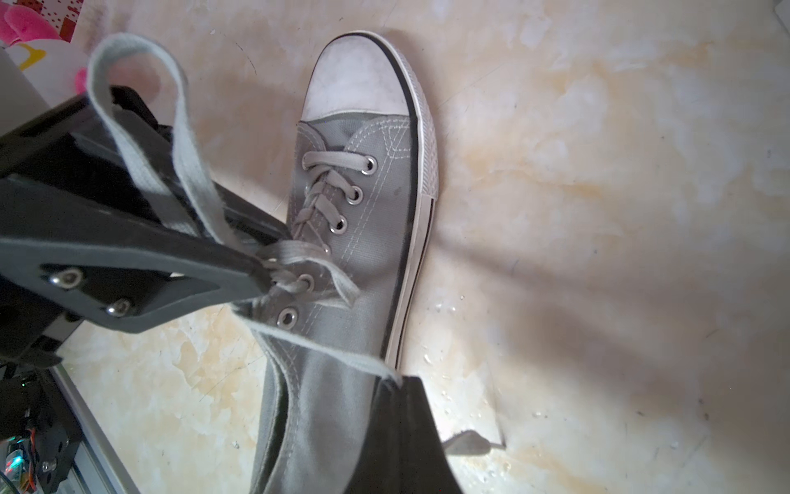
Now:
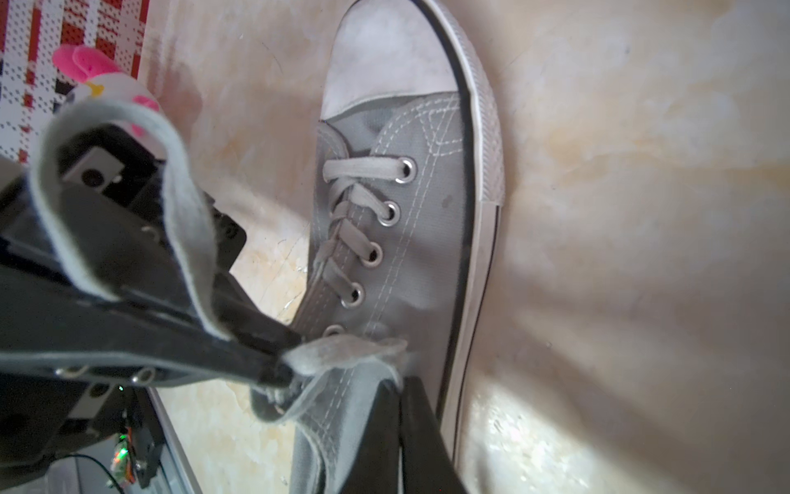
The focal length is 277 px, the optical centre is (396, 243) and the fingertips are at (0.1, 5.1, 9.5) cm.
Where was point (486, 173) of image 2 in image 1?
[426, 175]
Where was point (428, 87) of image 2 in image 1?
[388, 109]
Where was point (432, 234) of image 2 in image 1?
[386, 213]
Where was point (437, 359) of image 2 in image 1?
[386, 303]
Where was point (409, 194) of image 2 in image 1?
[371, 183]
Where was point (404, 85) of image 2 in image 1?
[372, 105]
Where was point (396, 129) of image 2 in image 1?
[364, 135]
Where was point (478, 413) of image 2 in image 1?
[414, 350]
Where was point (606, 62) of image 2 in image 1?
[503, 111]
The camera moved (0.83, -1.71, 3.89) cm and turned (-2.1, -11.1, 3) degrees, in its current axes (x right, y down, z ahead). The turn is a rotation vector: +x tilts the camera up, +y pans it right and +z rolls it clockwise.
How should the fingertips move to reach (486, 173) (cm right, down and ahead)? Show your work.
Same point in image 1: (426, 175)
Lens distortion: small, but non-square pixels can throw off triangulation
Depth ≈ 10.1 cm
Right of the camera ≈ 3.3 cm
Down from the camera ≈ -2.3 cm
Offset = (right, down, depth) - fingertips = (3.3, -2.3, 10.1) - (0.1, 5.1, 9.5) = (3.2, -7.4, 0.6) cm
Is that point where the fingertips would close? no
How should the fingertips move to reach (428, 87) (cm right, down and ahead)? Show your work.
Same point in image 1: (388, 109)
Lens distortion: small
With the camera's turn undone = (388, 109) rotated by (2.1, 11.1, -3) degrees = (435, 94)
Disparity in x = 435 - 428 = 7 px, too small to triangulate
Depth ≈ 10.2 cm
Right of the camera ≈ 1.1 cm
Down from the camera ≈ -5.3 cm
Offset = (right, down, depth) - fingertips = (1.1, -5.3, 10.2) - (0.1, 5.1, 9.5) = (1.0, -10.4, 0.7) cm
Is that point where the fingertips would close? no
